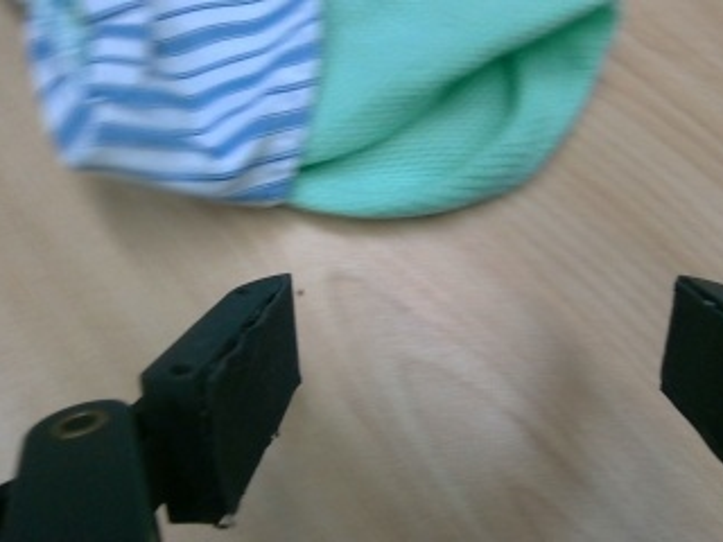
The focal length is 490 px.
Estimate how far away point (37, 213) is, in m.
0.123
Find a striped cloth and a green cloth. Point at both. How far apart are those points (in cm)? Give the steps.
Striped cloth: pixel (218, 95), depth ≈ 12.6 cm
Green cloth: pixel (459, 77), depth ≈ 13.9 cm
Difference across the image ≈ 6.4 cm
Depth difference = 13.9 − 12.6 = 1.3 cm
Straight-line distance = √(difference across the image² + depth difference²) = √(6.4² + 1.3²) = 6.5 cm
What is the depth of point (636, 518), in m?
0.115
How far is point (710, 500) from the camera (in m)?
0.118
